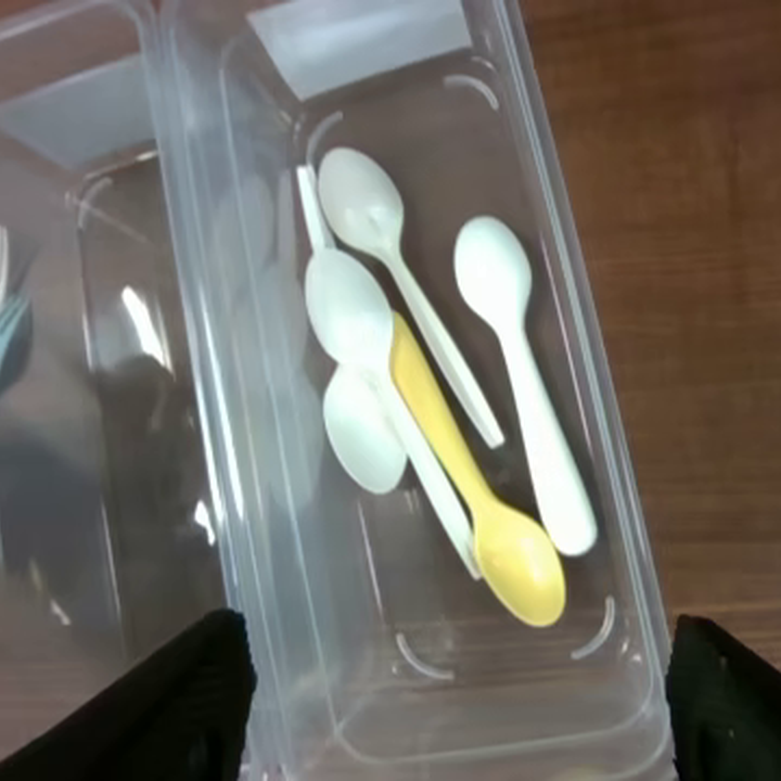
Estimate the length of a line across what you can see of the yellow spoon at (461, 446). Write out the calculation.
Actual span ≈ 15.4 cm
Opposite edges: (395, 315), (550, 624)
Span in pixels = √((550 − 395)² + (624 − 315)²) = 346 px
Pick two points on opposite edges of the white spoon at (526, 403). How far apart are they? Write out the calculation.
Actual span ≈ 15.4 cm
Opposite edges: (479, 217), (565, 553)
Span in pixels = √((565 − 479)² + (553 − 217)²) = 347 px
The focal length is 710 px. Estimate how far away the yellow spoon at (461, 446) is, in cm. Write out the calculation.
Distance = focal length × actual span / span in pixels = 710 × 15.4 / 346 = 31.6 cm
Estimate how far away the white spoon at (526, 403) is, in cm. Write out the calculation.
Distance = focal length × actual span / span in pixels = 710 × 15.4 / 347 = 31.5 cm
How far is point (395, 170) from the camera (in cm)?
35.0
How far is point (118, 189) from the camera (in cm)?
38.0
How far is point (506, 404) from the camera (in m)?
0.33
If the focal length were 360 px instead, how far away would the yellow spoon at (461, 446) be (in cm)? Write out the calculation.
Distance = focal length × actual span / span in pixels = 360 × 15.4 / 346 = 16.0 cm
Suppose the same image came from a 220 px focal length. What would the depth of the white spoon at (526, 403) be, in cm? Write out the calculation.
Distance = focal length × actual span / span in pixels = 220 × 15.4 / 347 = 9.8 cm
